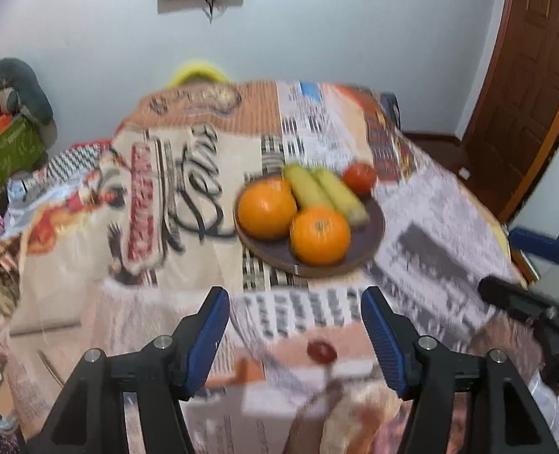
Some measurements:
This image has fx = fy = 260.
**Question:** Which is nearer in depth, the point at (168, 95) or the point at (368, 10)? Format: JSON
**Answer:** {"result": "point at (168, 95)"}

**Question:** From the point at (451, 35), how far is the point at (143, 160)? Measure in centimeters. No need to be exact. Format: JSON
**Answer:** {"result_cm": 201}

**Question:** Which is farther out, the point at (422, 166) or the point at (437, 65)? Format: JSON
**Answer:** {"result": "point at (437, 65)"}

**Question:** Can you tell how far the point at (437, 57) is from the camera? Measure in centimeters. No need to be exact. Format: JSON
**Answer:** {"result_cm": 126}

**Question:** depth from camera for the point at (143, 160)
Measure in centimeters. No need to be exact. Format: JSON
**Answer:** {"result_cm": 40}

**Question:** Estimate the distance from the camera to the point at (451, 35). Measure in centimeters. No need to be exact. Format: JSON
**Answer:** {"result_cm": 112}

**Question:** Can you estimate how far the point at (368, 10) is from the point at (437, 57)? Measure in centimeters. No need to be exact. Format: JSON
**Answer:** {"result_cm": 66}

